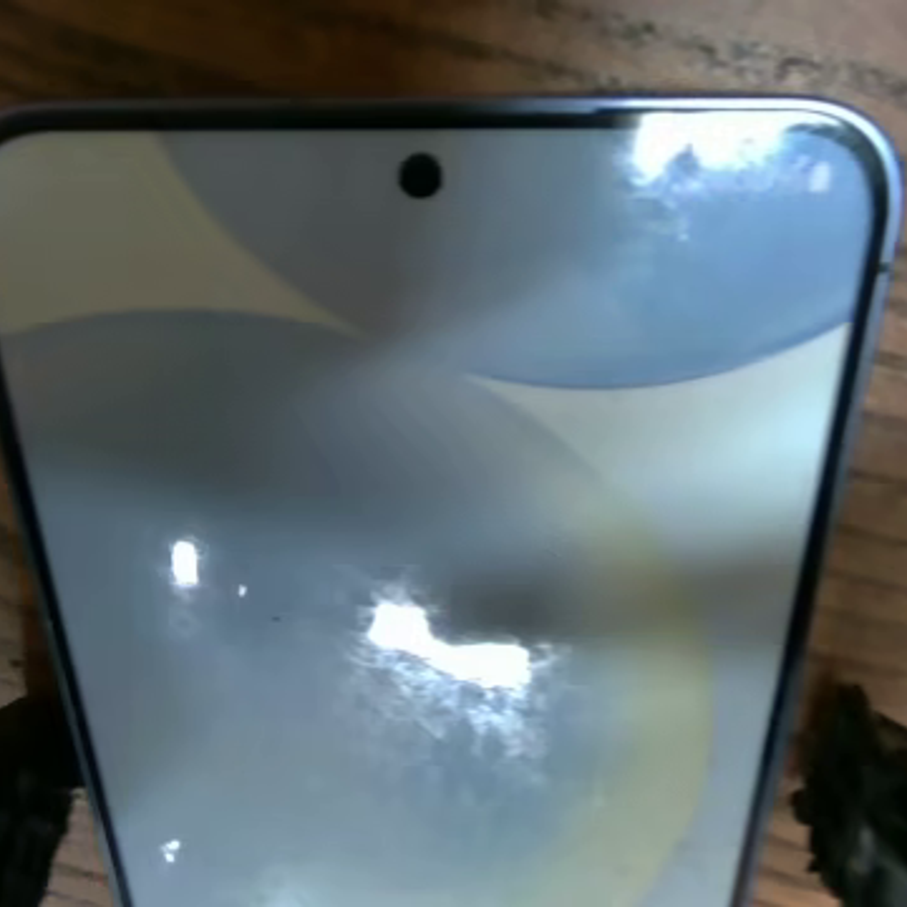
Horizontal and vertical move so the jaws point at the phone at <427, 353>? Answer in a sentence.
Slide 0.1 cm to the left and 4.9 cm up.
